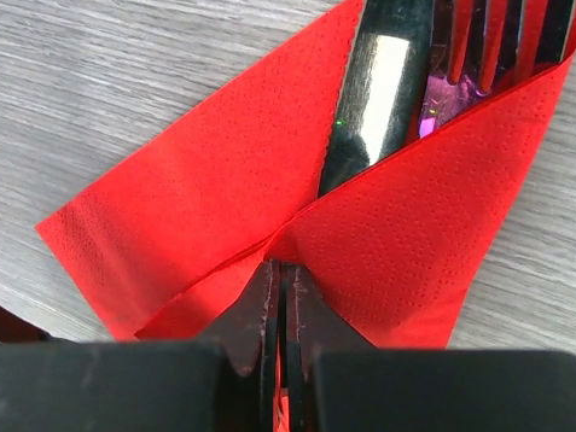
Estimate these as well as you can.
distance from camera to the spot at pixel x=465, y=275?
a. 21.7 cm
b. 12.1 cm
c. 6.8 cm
b. 12.1 cm
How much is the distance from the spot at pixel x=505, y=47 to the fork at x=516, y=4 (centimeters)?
0.8 cm
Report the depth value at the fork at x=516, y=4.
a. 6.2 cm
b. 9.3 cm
b. 9.3 cm
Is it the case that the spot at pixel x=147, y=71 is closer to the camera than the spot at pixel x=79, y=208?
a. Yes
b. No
a. Yes
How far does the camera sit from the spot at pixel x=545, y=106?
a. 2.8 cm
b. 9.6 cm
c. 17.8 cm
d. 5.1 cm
b. 9.6 cm
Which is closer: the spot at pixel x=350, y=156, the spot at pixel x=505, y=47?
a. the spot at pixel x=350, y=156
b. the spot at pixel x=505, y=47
b. the spot at pixel x=505, y=47
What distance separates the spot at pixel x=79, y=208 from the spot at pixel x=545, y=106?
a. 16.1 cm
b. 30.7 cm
a. 16.1 cm
